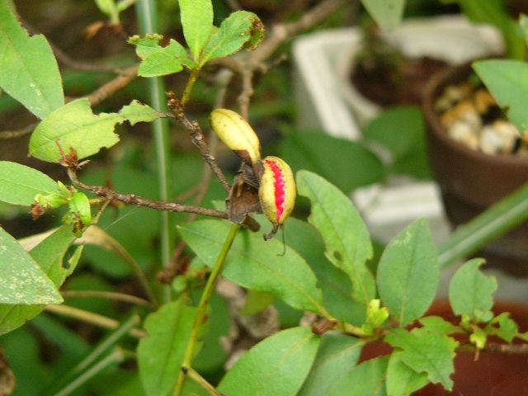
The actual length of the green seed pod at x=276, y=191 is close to 2.2 cm.
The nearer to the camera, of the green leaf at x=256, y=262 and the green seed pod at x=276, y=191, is the green seed pod.
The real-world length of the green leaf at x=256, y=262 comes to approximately 5.1 cm.
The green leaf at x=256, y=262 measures 1.7 cm across.
